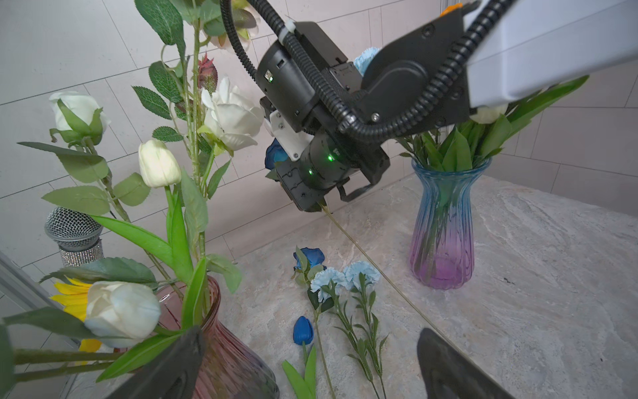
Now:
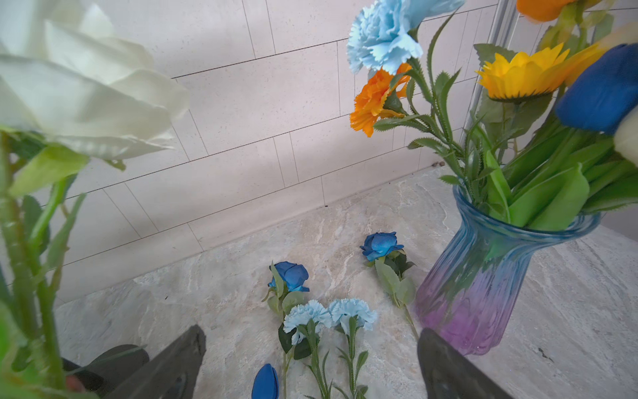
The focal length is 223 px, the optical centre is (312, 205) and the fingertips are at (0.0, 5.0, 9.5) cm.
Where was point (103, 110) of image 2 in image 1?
[243, 122]
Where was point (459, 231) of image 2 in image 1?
[425, 195]
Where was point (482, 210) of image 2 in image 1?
[427, 168]
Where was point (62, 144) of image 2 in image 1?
[224, 138]
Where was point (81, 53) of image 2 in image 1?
[238, 101]
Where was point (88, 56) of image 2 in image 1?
[240, 102]
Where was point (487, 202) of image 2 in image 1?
[430, 164]
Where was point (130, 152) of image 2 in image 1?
[243, 143]
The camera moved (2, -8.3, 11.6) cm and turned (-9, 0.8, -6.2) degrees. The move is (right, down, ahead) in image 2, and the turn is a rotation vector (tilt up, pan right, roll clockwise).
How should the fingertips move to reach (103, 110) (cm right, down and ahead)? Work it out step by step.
Match in image 1: (243, 122)
Lens distortion: small
Corrected for the turn = (243, 122) rotated by (9, -0.8, 6.2) degrees = (246, 71)
Disparity in x = 246 − 103 = 143 px
Pixels from centre = 246 − 312 = -66 px
Depth = (focal length × move right − pixels from centre × move ahead) ÷ disparity = (223 × 2 − (-66) × 11.6) ÷ 143 = (446 − (-765.6)) ÷ 143 = 1211.6 ÷ 143 = 8.5 cm
Right of the camera ≈ -7.9 cm
Down from the camera ≈ -3.4 cm
Offset = (right, down, depth) − fingertips = (-7.9, -3.4, 8.5) − (0.0, 5.0, 9.5) = (-7.9, -8.4, -1.0) cm
Is that point where the fingertips would close? no
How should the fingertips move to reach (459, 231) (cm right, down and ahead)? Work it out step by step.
Match in image 1: (425, 195)
Lens distortion: small
Corrected for the turn = (425, 195) rotated by (9, -0.8, 6.2) degrees = (425, 172)
Disparity in y = 172 − 231 = -59 px
Pixels from centre = 172 − 205 = -33 px
Depth = (focal length × move down − pixels from centre × move ahead) ÷ disparity = (223 × (-8.3) − (-33) × 11.6) ÷ (-59) = (-1850.9 − (-382.8)) ÷ (-59) = -1468.1 ÷ (-59) = 24.9 cm
Right of the camera = (x − centre x) × depth ÷ focal length = (459 − 312) × 24.9 ÷ 223 = 16.4 cm
Down from the camera = (y − centre y) × depth ÷ focal length = (231 − 205) × 24.9 ÷ 223 = 2.9 cm
Offset = (right, down, depth) − fingertips = (16.4, 2.9, 24.9) − (0.0, 5.0, 9.5) = (16.4, -2.1, 15.4) cm
Is that point where the fingertips would close? no
